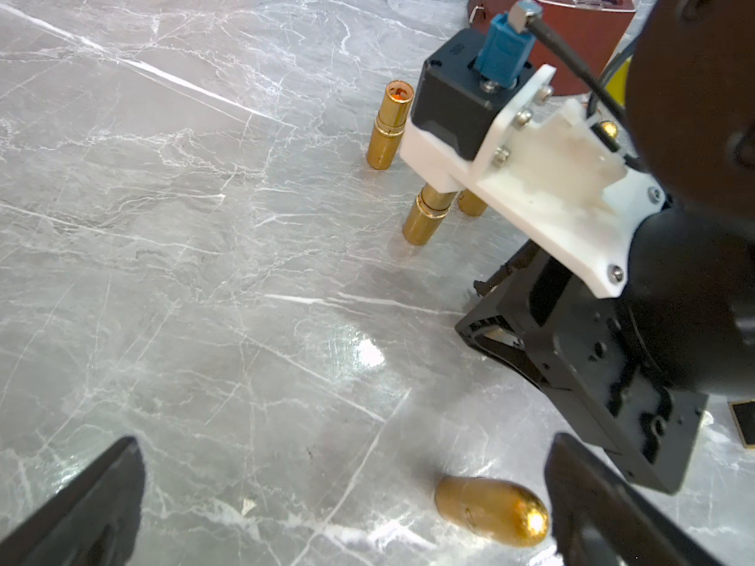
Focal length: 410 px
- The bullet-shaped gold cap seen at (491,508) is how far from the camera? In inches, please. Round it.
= 6
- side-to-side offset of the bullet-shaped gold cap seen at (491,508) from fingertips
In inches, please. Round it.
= right 2
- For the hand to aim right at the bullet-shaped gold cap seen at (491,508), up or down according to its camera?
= down
